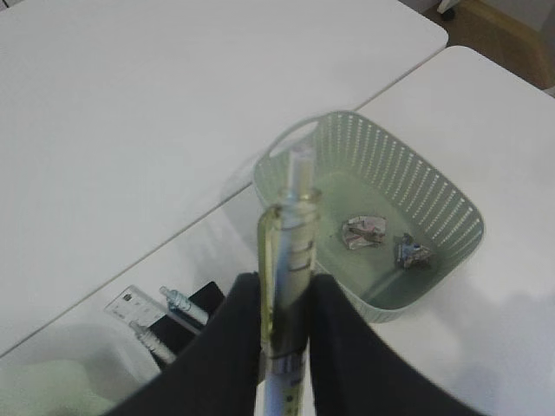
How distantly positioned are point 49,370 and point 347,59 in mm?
532

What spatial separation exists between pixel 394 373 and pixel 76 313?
0.47 m

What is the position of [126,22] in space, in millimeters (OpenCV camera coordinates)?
(-250, -282, 709)

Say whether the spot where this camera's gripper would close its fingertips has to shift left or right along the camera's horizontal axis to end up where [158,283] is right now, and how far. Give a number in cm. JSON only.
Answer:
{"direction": "left", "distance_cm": 13.5}

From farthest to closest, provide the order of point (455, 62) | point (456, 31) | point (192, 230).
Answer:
point (456, 31) → point (455, 62) → point (192, 230)

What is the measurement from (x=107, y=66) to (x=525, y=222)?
610 millimetres

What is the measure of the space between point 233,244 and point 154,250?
3.65 inches

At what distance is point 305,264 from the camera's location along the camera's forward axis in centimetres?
10.7

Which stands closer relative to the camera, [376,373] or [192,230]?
[376,373]

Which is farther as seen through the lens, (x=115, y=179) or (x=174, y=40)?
(x=174, y=40)

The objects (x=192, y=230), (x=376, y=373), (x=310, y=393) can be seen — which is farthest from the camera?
(x=192, y=230)

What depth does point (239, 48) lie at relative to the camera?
0.66 meters

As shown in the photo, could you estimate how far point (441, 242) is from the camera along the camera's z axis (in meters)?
0.46

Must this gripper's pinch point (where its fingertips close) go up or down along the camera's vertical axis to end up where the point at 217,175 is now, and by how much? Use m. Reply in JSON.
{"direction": "up", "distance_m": 0.055}

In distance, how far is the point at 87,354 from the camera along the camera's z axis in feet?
1.44

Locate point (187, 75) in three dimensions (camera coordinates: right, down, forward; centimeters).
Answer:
(-13.4, -17.6, 63.8)

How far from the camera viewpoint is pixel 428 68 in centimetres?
61.3

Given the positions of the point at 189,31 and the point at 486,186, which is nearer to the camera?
the point at 486,186

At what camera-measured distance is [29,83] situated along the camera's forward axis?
649 mm

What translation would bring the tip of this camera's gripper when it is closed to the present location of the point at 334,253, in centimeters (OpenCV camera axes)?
(6.1, 3.5, 35.5)

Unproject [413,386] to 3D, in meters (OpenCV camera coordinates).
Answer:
(0.021, 0.030, 0.068)

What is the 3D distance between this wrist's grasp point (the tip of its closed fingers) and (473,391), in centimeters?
36.2

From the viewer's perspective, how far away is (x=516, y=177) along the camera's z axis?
51.2cm

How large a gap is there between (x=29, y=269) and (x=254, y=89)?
0.36 m

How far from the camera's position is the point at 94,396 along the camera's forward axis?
372 mm

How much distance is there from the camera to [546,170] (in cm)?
51.4
